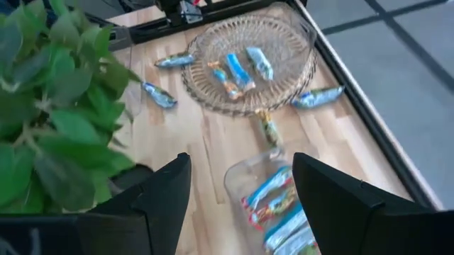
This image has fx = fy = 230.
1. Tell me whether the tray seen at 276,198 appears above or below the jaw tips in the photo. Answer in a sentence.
In the photo, the tray seen at 276,198 is below the jaw tips.
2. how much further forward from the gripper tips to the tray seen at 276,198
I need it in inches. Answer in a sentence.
Along where the gripper points, the separation between its tips and the tray seen at 276,198 is 10.6 inches.
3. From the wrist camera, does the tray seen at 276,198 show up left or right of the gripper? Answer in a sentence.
Measured against the claw, the tray seen at 276,198 lies right.
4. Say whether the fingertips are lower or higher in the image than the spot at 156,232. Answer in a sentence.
In the image, the fingertips appear higher than the spot at 156,232.
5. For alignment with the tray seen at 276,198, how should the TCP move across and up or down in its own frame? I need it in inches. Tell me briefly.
Shift 3.4 inches to the right and 9.0 inches down.
